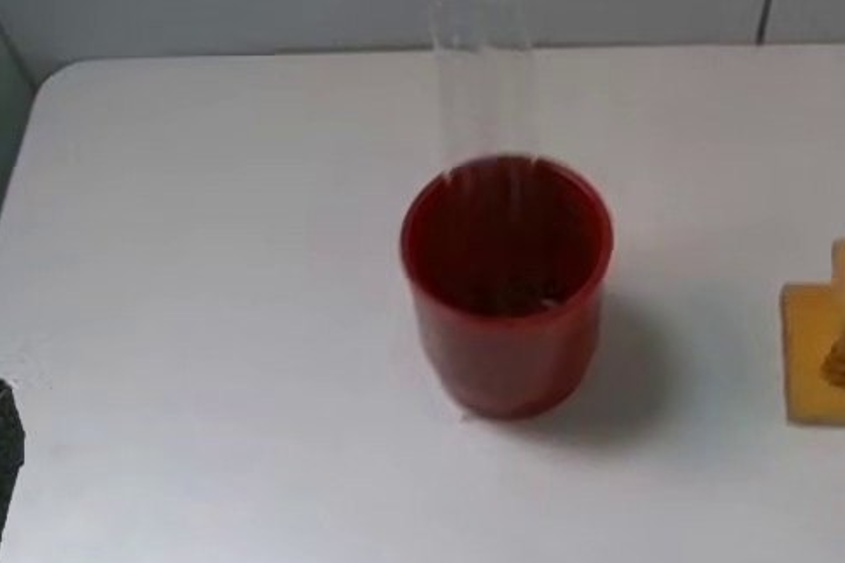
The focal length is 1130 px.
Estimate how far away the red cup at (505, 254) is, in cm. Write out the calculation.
True span ≈ 11.0 cm
Endpoints: (505, 157), (505, 417)
Span in the image = 417 − 157 = 260 px
Depth = focal length × true span ÷ span in the image = 1130 × 11.0 ÷ 260 = 47.8 cm
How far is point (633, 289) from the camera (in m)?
0.528
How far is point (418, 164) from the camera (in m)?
0.578
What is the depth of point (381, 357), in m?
0.529
